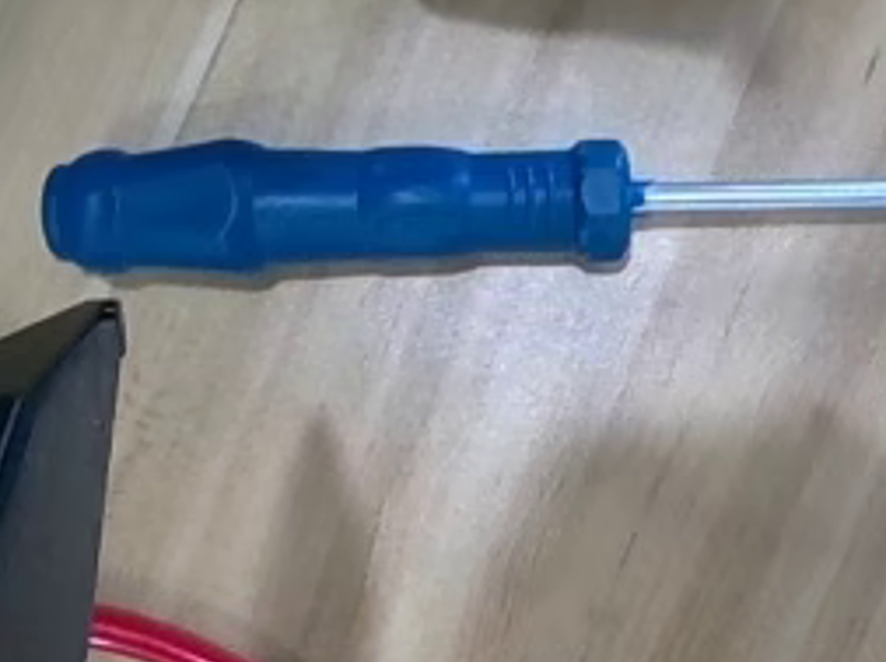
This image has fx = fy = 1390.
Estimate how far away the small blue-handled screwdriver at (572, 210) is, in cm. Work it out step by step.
Actual size ≈ 1.8 cm
Endpoints: (572, 145), (572, 264)
Size in the image = 264 − 145 = 119 px
Depth = focal length × actual size ÷ size in the image = 1390 × 1.8 ÷ 119 = 21.0 cm
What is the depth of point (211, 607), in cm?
21.6
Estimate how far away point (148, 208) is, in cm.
20.8
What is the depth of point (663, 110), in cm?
21.1
